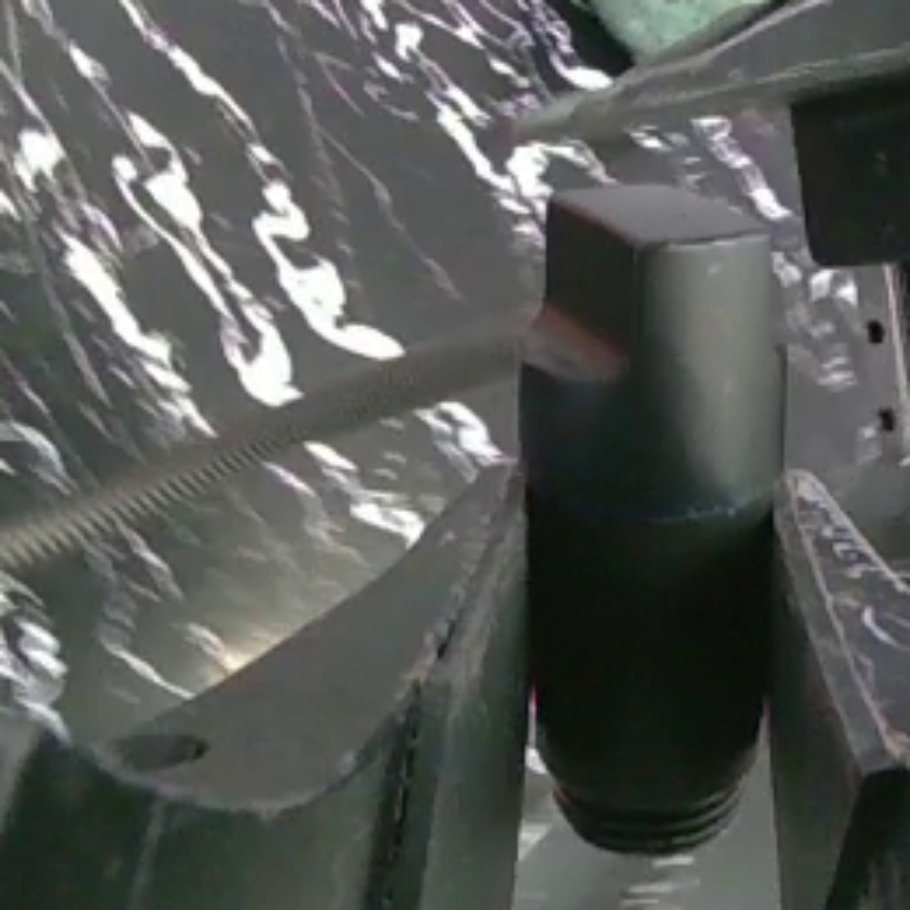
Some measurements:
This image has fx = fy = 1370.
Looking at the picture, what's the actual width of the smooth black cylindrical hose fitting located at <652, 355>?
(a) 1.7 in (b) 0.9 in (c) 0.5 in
(b) 0.9 in
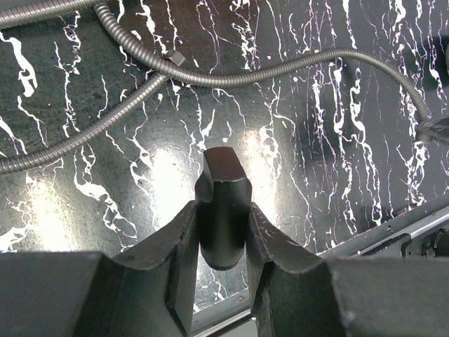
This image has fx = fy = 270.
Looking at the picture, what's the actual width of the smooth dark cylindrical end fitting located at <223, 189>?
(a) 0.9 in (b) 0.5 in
(a) 0.9 in
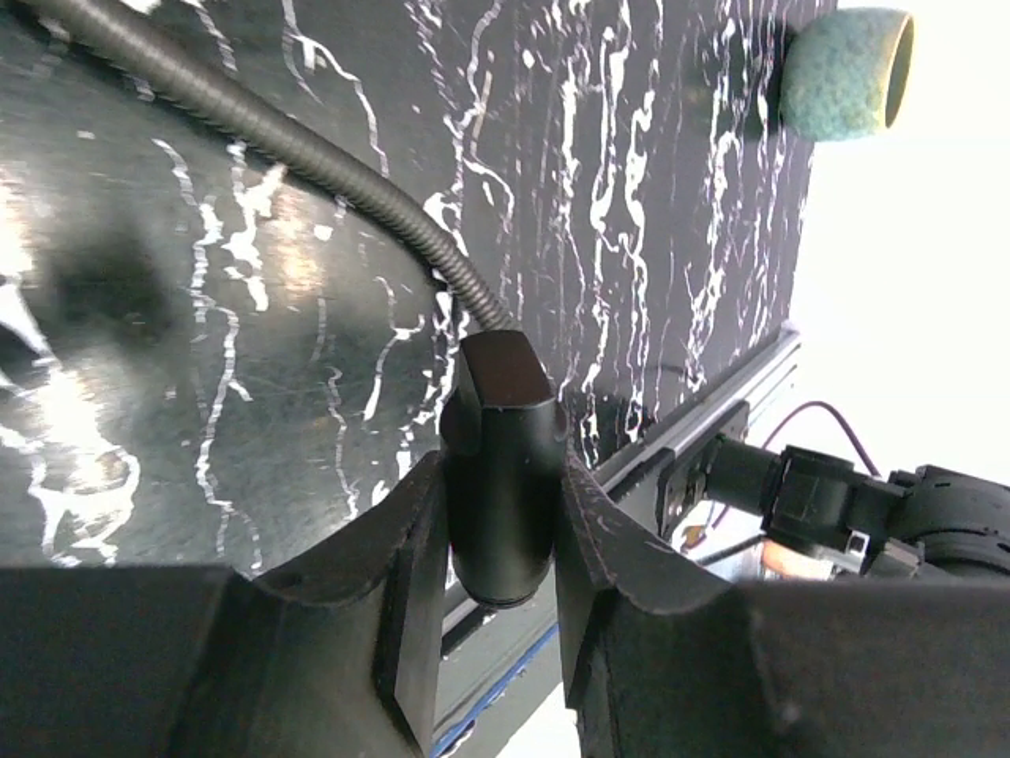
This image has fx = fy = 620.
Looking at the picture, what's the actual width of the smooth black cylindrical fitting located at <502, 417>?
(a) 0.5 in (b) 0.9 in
(b) 0.9 in
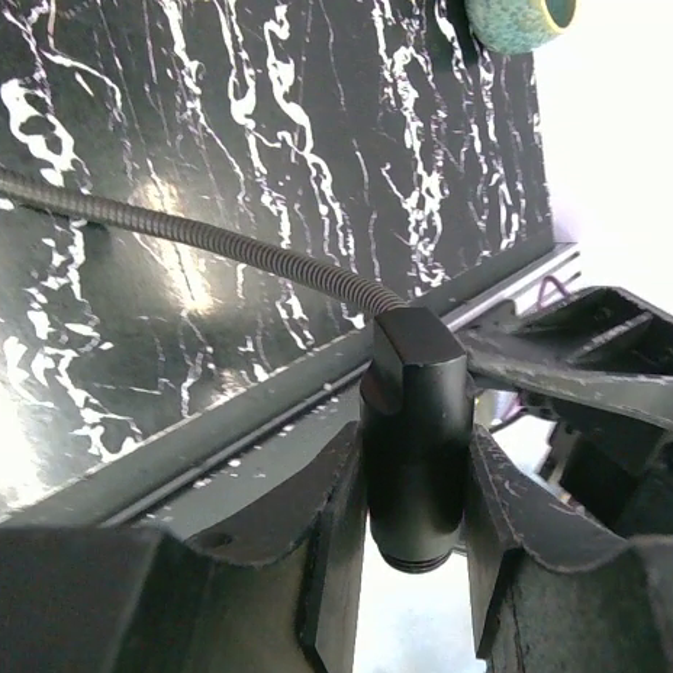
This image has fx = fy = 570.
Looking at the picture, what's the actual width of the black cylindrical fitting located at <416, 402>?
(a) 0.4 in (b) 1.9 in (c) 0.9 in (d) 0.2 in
(c) 0.9 in
